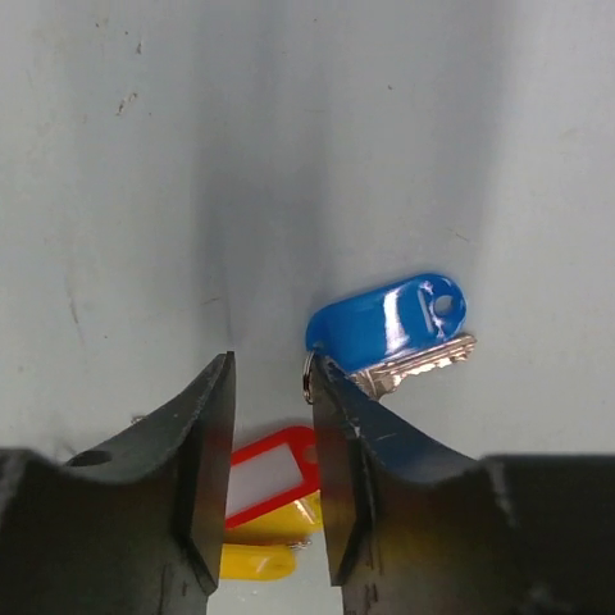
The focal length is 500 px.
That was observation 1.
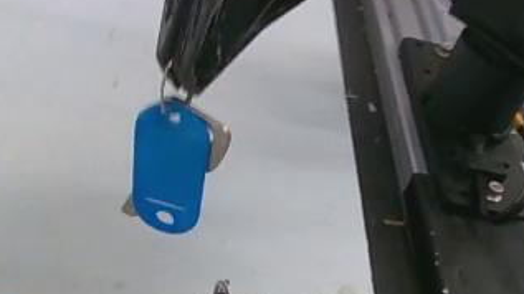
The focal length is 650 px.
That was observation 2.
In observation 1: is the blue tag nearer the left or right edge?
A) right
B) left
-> A
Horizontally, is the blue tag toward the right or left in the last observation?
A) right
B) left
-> B
